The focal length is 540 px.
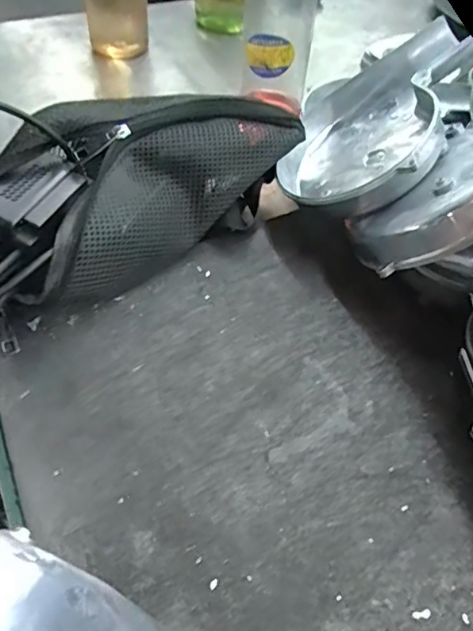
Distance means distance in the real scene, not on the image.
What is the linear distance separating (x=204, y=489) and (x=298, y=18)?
15.63 inches

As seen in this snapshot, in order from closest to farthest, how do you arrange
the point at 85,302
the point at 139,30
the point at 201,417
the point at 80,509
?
the point at 80,509 → the point at 201,417 → the point at 85,302 → the point at 139,30

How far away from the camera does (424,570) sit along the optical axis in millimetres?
300

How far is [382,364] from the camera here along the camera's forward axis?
1.254ft

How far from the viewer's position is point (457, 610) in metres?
0.289

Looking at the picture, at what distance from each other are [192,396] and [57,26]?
57.3cm

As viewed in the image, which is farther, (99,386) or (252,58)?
(252,58)

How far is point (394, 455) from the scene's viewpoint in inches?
13.39

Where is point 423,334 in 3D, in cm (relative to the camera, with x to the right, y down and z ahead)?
(13.7, 1.4, 39.8)

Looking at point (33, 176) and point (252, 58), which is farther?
point (252, 58)

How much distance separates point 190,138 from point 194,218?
6.1 cm

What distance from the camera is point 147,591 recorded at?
28.6 cm

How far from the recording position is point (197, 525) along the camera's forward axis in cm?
30.8

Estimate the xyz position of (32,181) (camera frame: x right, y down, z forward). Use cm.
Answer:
(-13.9, -9.2, 36.9)

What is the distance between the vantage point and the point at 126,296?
0.404 metres

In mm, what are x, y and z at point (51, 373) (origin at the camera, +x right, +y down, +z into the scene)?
(-122, 37, 362)

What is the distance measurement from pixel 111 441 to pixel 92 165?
0.190m

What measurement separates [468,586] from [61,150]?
369 mm

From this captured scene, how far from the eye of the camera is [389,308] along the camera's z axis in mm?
411

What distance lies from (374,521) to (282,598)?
67 millimetres

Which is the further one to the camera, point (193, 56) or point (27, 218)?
point (193, 56)

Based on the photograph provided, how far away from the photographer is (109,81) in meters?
0.614

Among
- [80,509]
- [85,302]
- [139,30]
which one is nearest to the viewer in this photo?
[80,509]
